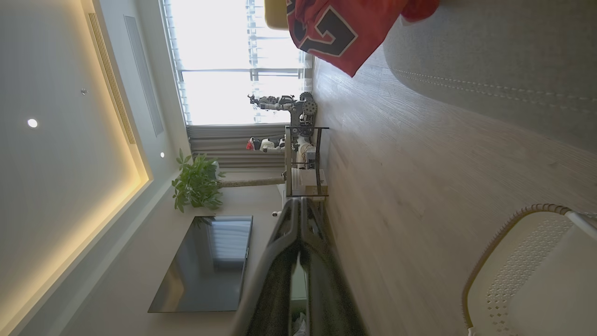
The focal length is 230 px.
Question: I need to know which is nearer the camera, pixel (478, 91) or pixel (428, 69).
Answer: Comparing pixel (478, 91) with pixel (428, 69), the nearer to the camera is pixel (478, 91).

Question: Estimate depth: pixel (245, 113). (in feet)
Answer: The depth of pixel (245, 113) is 12.7 feet.

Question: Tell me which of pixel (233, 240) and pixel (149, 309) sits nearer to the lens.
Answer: When pixel (233, 240) and pixel (149, 309) are compared by distance to the camera, the closer is pixel (149, 309).

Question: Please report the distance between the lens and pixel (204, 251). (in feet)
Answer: In camera coordinates, pixel (204, 251) has a depth of 9.0 feet.

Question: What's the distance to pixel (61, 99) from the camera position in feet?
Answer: Looking through the camera, pixel (61, 99) is about 7.2 feet away.

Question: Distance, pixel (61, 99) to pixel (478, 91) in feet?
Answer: Measured point to point, pixel (61, 99) and pixel (478, 91) are 10.7 feet apart.

